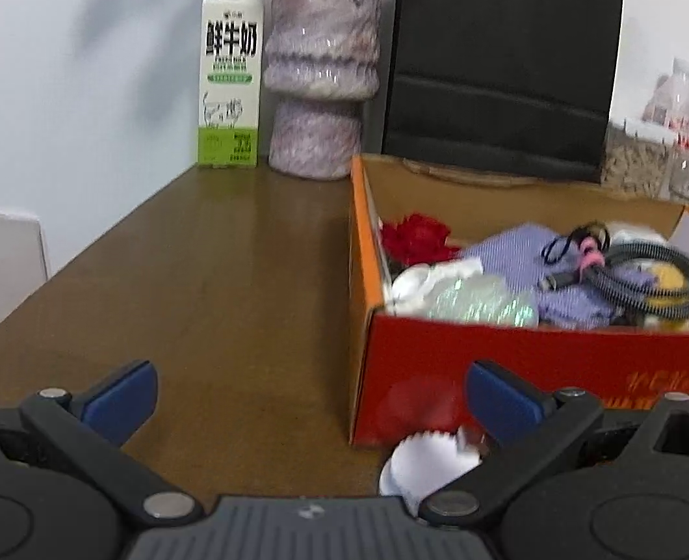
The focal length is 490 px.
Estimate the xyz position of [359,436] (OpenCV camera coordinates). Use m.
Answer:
(0.007, 0.066, 0.198)

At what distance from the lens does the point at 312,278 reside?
0.34 m

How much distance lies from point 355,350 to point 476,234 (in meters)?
0.22

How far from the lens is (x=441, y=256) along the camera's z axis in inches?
12.90

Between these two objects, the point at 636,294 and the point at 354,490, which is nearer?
the point at 354,490

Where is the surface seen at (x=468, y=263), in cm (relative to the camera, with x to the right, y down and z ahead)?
(8.7, -1.1, 33.0)

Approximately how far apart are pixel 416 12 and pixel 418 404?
1.390 ft

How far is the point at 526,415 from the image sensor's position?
10.6 cm

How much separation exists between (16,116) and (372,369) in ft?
2.60

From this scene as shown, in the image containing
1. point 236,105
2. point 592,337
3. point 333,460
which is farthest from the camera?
point 236,105

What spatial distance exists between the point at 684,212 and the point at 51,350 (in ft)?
1.70

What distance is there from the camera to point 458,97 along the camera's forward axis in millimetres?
488

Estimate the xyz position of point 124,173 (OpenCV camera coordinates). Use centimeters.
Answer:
(-33.7, -16.1, 67.9)

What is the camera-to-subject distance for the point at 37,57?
600mm

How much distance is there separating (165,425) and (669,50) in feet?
2.42

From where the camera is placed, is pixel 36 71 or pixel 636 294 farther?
pixel 36 71

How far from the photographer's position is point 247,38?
0.49 m

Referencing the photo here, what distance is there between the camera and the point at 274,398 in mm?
228

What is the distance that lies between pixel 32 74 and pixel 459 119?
25.80 inches

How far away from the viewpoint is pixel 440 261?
1.073ft

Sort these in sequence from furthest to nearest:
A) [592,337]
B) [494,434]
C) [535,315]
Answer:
[535,315]
[592,337]
[494,434]

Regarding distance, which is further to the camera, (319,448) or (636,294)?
(636,294)

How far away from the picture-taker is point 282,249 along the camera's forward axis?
0.38m
